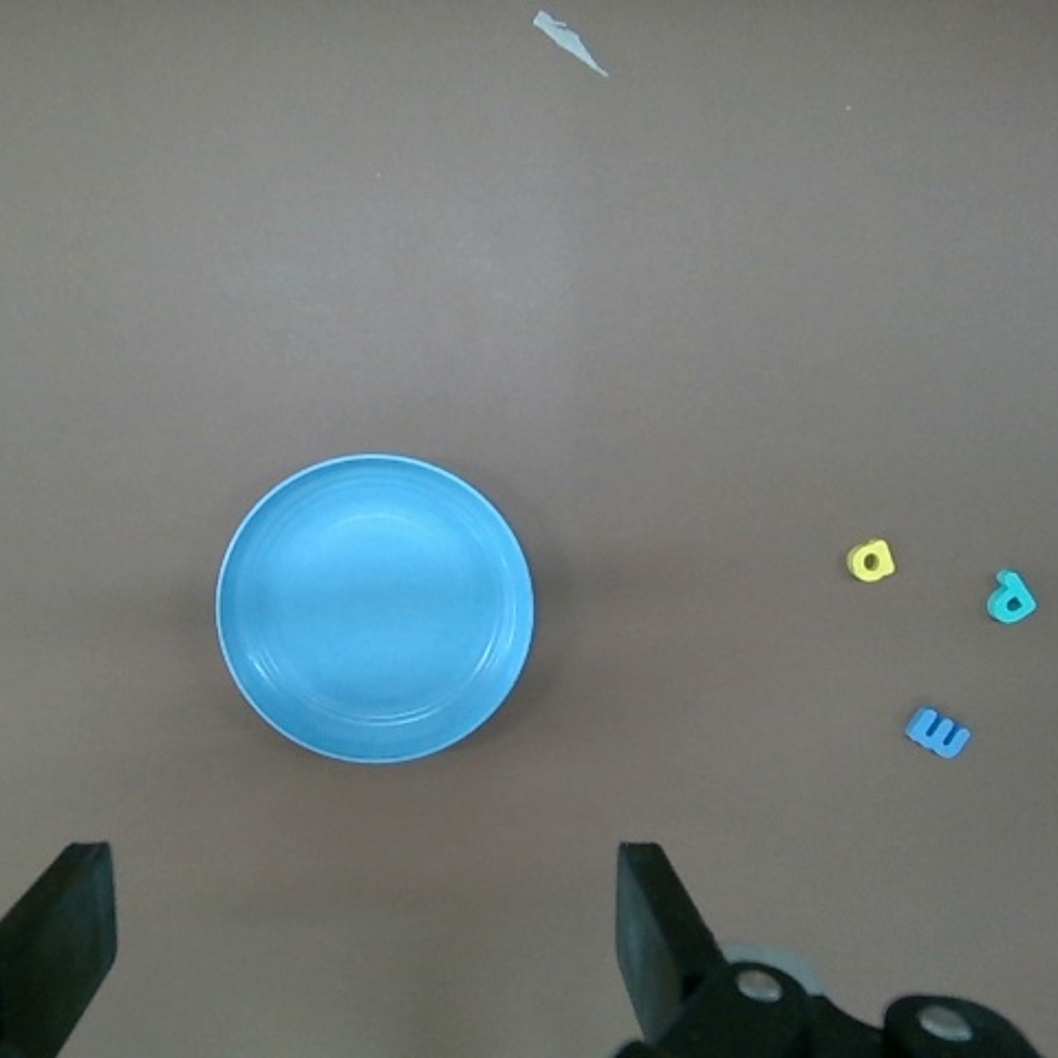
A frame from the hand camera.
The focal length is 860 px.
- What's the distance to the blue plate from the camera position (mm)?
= 545
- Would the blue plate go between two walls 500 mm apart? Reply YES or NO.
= YES
